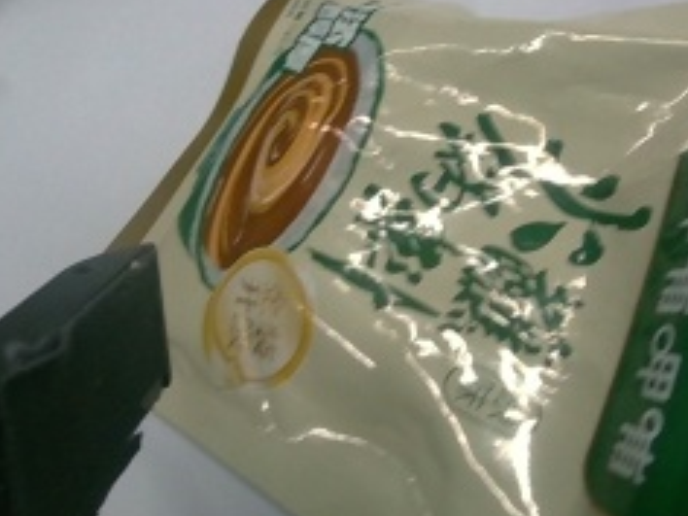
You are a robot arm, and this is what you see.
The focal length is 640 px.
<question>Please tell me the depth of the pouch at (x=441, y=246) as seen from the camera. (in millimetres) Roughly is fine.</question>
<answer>The depth of the pouch at (x=441, y=246) is 128 mm.</answer>
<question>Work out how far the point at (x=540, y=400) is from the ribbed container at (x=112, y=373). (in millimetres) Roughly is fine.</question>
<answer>I don't see the ribbed container anywhere in the frame.</answer>
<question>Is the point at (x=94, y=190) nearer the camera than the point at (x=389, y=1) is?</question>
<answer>no</answer>
